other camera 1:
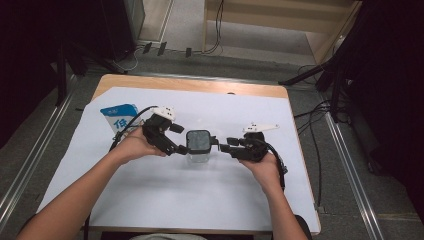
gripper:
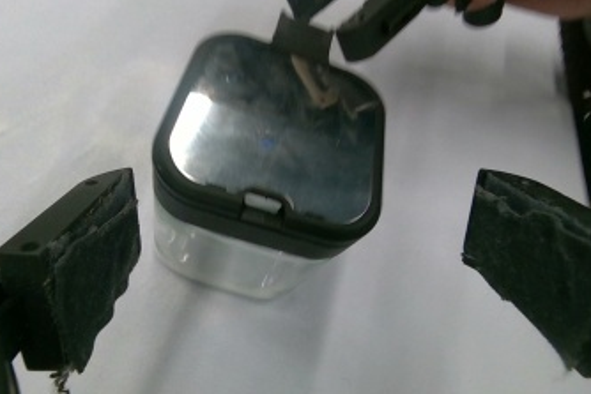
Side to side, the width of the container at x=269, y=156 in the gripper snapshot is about 3 inches.
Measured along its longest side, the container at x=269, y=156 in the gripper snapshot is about 4 inches.
